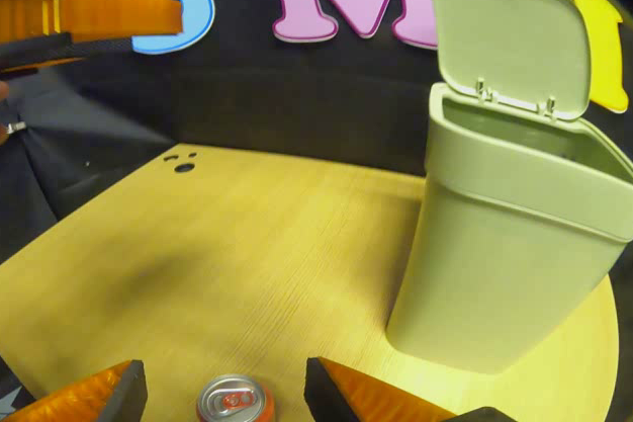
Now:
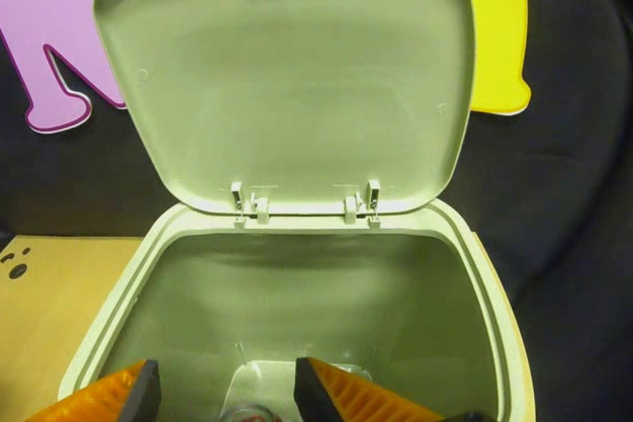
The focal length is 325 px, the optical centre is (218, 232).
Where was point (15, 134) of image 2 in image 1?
[247, 39]
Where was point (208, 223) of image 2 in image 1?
[461, 97]
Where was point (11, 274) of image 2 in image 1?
[176, 170]
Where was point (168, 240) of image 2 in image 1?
[442, 98]
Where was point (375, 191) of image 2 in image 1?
[553, 102]
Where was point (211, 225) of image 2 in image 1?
[464, 98]
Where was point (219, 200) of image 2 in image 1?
[468, 87]
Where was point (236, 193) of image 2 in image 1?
[480, 83]
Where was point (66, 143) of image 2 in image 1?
[301, 54]
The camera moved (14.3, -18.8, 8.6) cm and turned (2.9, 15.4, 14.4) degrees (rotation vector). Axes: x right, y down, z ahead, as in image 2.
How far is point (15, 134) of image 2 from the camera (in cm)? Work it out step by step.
In image 1: (247, 39)
Lens distortion: too large to triangulate
Estimated depth ≈ 40.7 cm
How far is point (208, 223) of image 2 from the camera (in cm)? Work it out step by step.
In image 1: (461, 97)
Lens distortion: too large to triangulate
Estimated depth ≈ 22.2 cm
